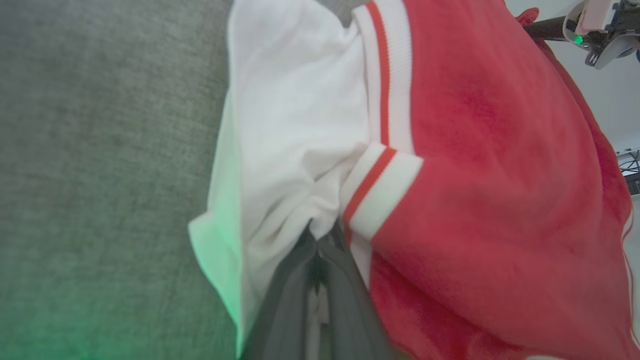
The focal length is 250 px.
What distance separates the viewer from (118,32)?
0.174ft

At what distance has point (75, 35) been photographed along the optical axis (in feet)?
0.15

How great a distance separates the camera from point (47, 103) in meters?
0.04

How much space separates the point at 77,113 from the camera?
0.05 meters
